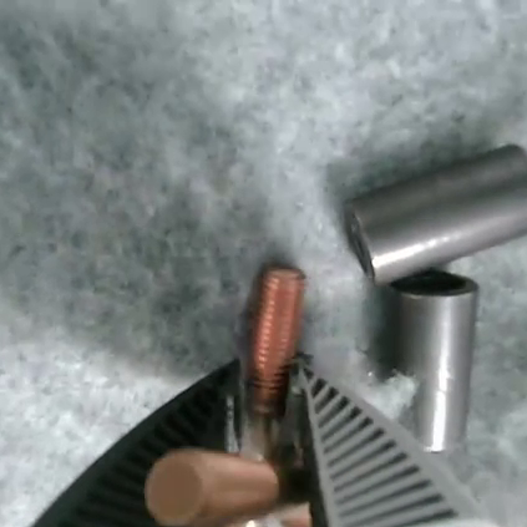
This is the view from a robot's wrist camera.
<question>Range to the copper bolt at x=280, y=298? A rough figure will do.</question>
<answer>~4 in</answer>
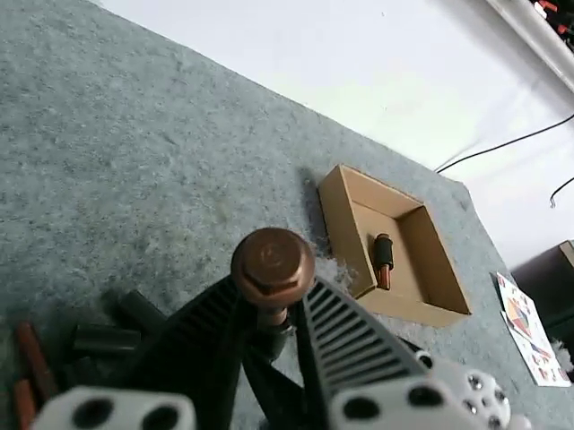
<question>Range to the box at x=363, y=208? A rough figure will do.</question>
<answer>~20 in</answer>
